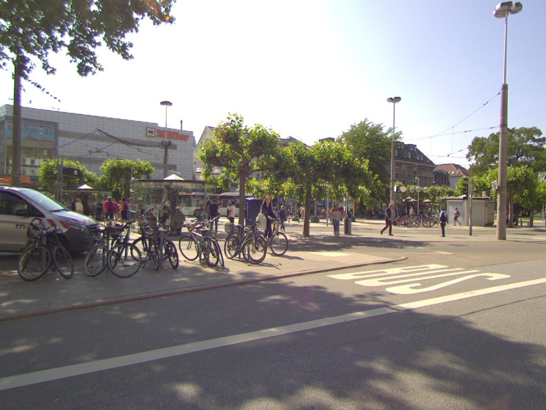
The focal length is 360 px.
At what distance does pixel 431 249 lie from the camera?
1326 cm

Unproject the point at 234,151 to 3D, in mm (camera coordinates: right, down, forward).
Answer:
(-1788, -2401, 16668)

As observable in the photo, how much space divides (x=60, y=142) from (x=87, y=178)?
22961mm

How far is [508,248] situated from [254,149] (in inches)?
452

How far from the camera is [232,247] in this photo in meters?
10.6

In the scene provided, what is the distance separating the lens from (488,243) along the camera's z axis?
15.9m

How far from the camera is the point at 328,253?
11.5 m

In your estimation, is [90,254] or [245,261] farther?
[245,261]

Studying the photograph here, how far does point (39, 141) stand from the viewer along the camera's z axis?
54.2 metres

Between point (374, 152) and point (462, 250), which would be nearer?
point (462, 250)

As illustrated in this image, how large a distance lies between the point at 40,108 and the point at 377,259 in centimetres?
6000

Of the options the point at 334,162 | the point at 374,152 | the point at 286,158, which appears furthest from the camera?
the point at 374,152

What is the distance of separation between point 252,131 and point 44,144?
1992 inches

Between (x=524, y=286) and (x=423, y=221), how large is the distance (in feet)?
91.9

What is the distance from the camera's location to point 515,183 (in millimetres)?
33046

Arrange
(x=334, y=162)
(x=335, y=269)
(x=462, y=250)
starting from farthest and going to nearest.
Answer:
1. (x=334, y=162)
2. (x=462, y=250)
3. (x=335, y=269)

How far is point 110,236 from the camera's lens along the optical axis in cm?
830

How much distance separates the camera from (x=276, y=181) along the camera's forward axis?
65.1ft

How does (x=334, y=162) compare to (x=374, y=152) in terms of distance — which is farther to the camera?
(x=374, y=152)

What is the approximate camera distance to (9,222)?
8.94 m

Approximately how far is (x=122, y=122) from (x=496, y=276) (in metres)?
63.5

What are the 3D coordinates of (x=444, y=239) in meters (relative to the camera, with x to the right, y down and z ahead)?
(8.32, 1.60, 17.60)

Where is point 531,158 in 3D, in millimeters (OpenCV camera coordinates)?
(55596, -9678, 78216)
